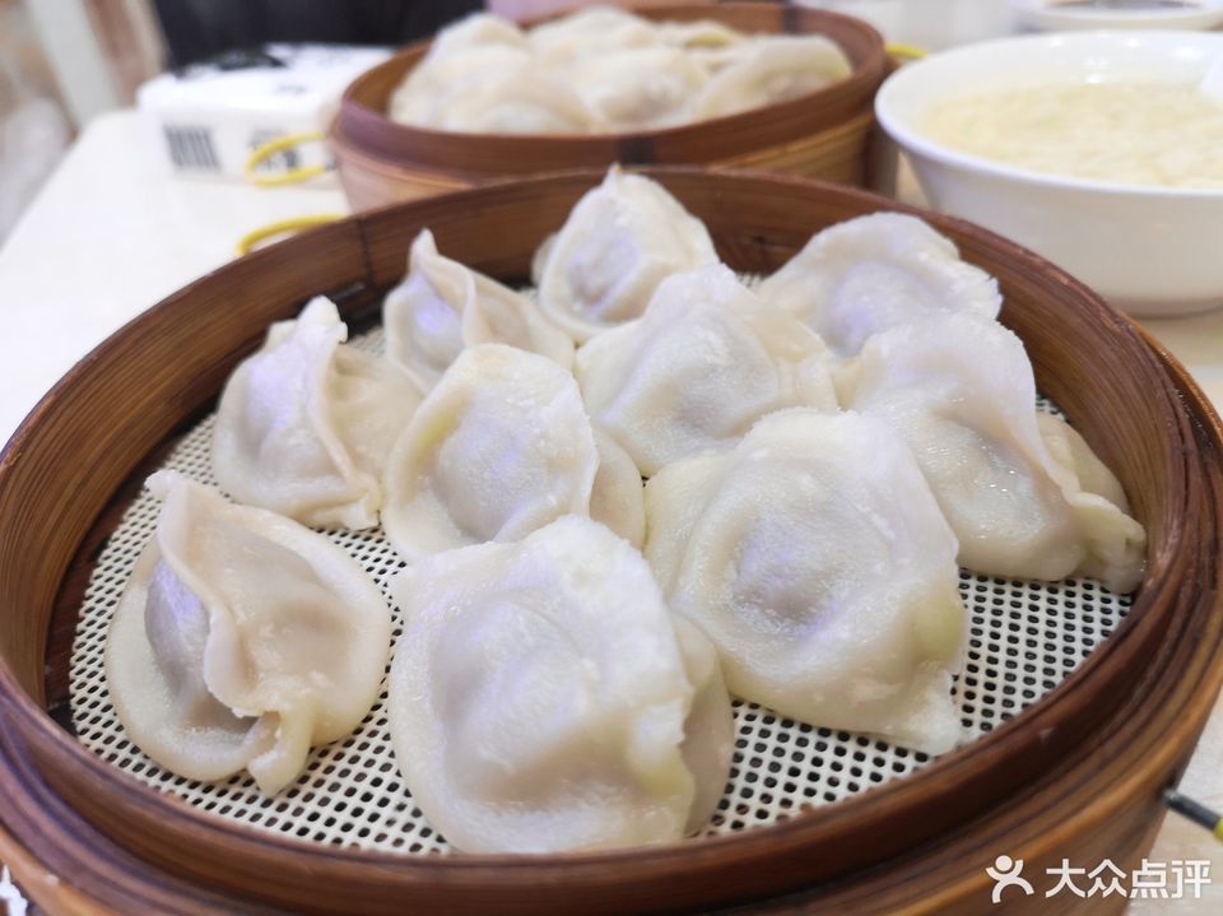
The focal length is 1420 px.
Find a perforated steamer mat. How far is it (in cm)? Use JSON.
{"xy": [759, 766], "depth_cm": 23.8}
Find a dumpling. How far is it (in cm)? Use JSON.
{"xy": [554, 697], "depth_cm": 23.0}
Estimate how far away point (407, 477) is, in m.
0.30
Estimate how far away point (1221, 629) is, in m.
0.23
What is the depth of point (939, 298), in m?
0.31
